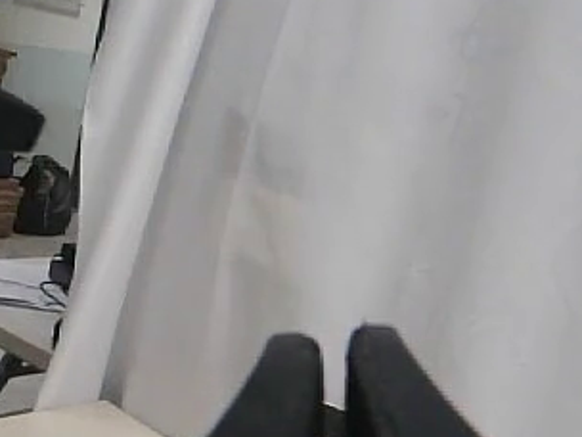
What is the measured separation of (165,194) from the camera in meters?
1.009

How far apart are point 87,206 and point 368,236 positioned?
0.345m

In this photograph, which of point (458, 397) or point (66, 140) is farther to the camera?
point (66, 140)

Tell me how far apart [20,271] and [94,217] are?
1.643ft

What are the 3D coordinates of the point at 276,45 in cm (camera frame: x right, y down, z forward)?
(-1.4, -17.0, 91.7)

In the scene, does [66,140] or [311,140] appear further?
[66,140]

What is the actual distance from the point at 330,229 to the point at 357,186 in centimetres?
4.8

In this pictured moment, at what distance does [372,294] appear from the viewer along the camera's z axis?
84.5cm

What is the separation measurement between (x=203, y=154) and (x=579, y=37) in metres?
0.404

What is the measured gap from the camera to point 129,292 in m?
1.041

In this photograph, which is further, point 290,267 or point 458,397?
point 290,267

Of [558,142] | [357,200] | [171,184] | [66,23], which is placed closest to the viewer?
[558,142]

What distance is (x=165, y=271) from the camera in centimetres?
100.9

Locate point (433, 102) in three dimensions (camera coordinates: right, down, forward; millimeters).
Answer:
(124, -100, 813)

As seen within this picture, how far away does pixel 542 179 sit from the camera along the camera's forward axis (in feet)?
2.466

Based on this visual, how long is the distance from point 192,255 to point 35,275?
0.577m

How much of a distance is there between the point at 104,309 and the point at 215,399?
6.49 inches

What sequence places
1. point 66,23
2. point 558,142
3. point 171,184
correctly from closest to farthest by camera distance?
point 558,142, point 171,184, point 66,23

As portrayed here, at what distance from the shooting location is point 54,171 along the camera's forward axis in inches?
180.81

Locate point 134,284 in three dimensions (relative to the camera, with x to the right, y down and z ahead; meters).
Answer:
(-0.171, 0.072, 1.038)

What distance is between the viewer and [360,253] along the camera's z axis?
85.3cm

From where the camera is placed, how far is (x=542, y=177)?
2.466 ft

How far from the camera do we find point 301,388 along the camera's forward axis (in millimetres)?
99
